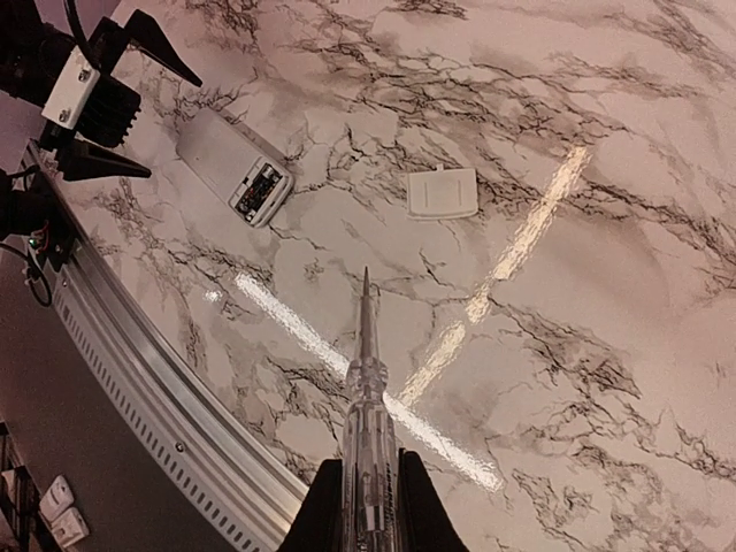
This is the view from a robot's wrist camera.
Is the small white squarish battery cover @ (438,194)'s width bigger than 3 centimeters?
yes
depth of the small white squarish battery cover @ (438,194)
Depth: 27 centimeters.
